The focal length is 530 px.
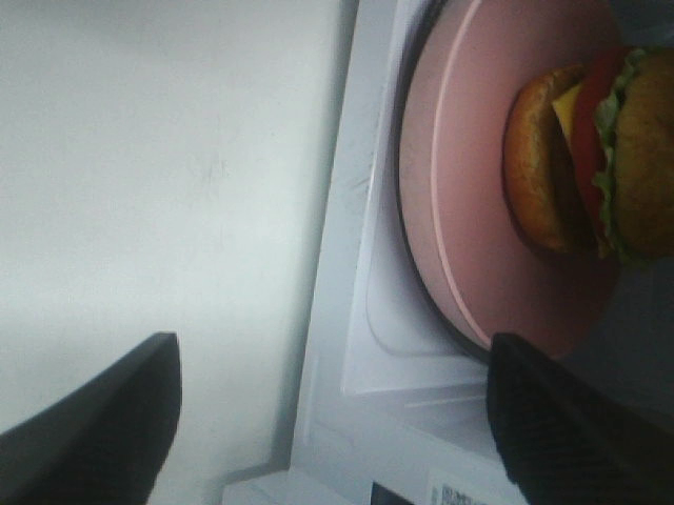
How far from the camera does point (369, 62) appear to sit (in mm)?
244

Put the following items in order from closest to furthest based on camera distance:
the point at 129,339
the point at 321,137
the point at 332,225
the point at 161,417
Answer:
the point at 161,417 → the point at 129,339 → the point at 332,225 → the point at 321,137

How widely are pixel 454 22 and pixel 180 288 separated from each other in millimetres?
160

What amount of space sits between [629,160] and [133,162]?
0.709ft

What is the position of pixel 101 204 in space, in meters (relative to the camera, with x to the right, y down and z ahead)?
(-0.093, -0.011, 0.208)

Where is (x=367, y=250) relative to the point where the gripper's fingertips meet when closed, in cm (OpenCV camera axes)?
(1.3, -2.3, 11.4)

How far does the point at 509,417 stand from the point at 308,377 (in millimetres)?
146

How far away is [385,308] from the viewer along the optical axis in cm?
25.0

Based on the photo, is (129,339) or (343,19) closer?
(129,339)

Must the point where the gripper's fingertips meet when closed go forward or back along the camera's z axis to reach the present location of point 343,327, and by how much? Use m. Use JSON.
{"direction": "forward", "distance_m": 0.112}

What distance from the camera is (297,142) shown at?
26.6 cm

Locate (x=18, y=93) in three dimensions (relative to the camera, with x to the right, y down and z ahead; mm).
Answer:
(-113, -49, 188)

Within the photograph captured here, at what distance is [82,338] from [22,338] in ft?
0.068

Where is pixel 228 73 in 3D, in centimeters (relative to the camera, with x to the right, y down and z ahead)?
(-4.9, -7.2, 23.9)

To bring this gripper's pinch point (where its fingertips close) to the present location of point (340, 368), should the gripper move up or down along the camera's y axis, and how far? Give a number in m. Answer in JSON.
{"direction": "down", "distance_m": 0.029}

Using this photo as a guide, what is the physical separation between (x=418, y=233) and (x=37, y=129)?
15.0 cm

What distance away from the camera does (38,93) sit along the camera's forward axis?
192mm

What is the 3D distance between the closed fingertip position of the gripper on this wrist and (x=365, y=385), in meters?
0.130

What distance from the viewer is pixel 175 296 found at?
0.758ft

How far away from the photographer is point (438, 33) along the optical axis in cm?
21.8

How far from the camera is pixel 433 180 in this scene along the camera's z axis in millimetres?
202

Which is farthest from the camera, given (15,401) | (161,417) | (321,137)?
(321,137)

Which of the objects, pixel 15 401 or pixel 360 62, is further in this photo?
pixel 360 62

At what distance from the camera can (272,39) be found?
0.252 meters

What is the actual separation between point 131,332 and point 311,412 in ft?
0.286

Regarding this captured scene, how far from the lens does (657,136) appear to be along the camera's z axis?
0.233m

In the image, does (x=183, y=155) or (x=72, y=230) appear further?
(x=183, y=155)
